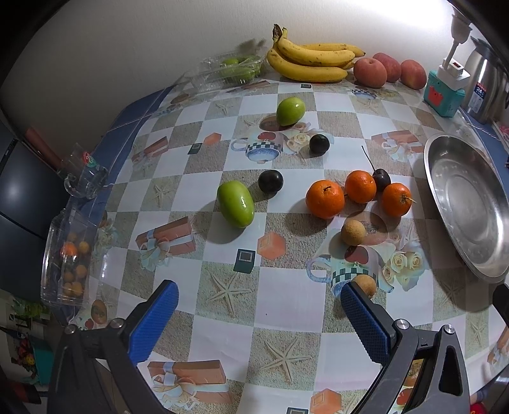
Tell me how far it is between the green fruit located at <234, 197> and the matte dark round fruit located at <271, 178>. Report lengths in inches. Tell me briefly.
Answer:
Roughly 1.9 in.
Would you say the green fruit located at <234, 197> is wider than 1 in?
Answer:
yep
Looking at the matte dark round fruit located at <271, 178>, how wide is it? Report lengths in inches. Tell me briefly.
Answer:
About 1.1 in across.
